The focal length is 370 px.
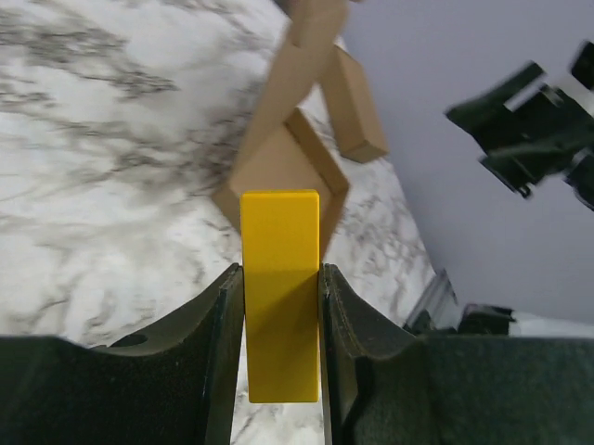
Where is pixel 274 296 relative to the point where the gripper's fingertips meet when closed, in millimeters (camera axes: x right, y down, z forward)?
(-3, 8, -12)

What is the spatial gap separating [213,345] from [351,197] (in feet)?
1.664

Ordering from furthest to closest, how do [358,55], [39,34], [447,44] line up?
[358,55] > [447,44] > [39,34]

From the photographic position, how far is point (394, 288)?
60.8cm

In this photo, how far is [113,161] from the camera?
0.269 meters

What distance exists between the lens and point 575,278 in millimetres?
721

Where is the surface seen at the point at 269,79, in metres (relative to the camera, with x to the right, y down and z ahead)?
(-0.020, -0.095, 0.233)

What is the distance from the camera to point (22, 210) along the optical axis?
0.211m

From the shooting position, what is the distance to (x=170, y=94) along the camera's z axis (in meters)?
0.336

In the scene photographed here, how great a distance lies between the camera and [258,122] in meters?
0.279

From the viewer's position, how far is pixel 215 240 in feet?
1.064

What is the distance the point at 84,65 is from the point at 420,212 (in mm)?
730

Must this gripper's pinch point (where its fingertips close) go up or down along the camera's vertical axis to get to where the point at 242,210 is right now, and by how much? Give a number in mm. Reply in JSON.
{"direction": "up", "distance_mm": 24}

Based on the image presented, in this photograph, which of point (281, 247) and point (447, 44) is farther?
point (447, 44)

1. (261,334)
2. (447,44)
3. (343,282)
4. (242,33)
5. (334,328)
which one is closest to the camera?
(334,328)

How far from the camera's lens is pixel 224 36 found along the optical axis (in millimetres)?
438

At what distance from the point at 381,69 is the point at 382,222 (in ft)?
1.282

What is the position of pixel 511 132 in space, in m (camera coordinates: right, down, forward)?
(0.252, -0.114, 0.431)

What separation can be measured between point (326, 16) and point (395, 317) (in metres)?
0.438

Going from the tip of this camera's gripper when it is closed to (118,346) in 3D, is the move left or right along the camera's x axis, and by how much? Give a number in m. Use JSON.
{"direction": "left", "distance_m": 0.028}

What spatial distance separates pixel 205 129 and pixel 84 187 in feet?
0.474

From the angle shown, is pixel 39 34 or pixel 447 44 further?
pixel 447 44

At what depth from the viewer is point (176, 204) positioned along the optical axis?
30.3 centimetres

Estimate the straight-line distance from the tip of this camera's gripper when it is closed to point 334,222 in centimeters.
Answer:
31.2

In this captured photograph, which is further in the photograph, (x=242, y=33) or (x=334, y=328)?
(x=242, y=33)

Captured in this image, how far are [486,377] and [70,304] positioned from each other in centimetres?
24.4

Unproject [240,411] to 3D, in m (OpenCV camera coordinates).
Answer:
(-0.048, 0.147, 0.290)
